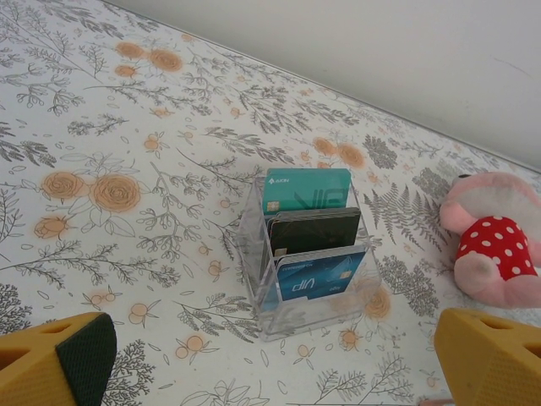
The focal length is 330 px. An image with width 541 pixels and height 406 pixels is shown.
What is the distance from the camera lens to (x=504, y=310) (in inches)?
15.65

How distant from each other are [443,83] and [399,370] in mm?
487

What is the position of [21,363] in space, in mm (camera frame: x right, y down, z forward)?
(-49, 32, 65)

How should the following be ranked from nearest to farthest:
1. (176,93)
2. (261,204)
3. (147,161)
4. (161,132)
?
1. (261,204)
2. (147,161)
3. (161,132)
4. (176,93)

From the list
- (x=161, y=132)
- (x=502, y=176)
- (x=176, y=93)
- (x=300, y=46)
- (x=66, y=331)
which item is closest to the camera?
(x=66, y=331)

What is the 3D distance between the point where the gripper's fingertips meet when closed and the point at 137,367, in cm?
17.8

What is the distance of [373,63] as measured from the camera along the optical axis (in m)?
0.547

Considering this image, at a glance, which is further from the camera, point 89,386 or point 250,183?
point 250,183

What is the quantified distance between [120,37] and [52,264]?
0.290 meters

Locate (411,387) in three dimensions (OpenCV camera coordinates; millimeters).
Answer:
(129, 166, 296)

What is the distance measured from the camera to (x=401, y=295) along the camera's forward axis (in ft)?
1.146

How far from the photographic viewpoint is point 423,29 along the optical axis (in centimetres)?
49.8

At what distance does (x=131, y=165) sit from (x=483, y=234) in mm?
383

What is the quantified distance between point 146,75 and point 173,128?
3.23 inches

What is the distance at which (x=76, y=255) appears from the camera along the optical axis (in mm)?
248

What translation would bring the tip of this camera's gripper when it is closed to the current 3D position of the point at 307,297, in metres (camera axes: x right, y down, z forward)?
(0.033, 0.047, 0.196)

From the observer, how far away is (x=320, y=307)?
291mm

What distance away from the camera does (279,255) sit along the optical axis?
270mm

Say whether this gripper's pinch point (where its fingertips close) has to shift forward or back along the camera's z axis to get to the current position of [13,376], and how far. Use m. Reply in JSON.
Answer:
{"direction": "back", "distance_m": 0.032}

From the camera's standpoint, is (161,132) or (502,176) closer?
(161,132)

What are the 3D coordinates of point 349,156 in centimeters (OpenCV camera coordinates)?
(11.0, -6.3, 44.3)

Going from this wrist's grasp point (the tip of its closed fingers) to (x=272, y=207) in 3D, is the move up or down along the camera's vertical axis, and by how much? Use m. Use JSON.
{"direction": "up", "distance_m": 0.031}

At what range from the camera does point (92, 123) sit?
0.316 meters

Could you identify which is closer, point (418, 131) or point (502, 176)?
point (502, 176)

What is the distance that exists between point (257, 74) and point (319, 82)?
6.31 inches

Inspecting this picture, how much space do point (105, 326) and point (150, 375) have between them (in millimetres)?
163

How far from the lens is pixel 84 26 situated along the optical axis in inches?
15.08
